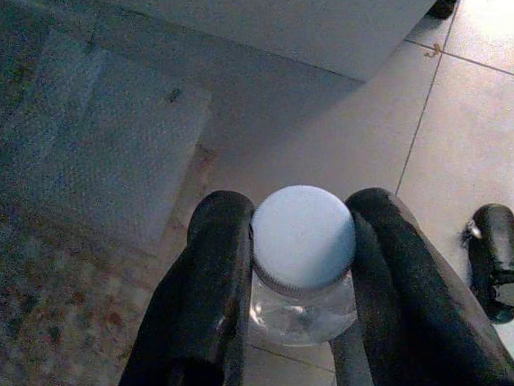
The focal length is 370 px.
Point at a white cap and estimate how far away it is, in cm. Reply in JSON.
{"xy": [303, 227], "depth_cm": 8.9}
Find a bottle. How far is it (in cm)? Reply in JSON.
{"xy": [288, 214], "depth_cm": 9.0}
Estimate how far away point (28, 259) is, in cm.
63.1
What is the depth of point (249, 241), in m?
0.084
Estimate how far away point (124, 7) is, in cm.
62.1
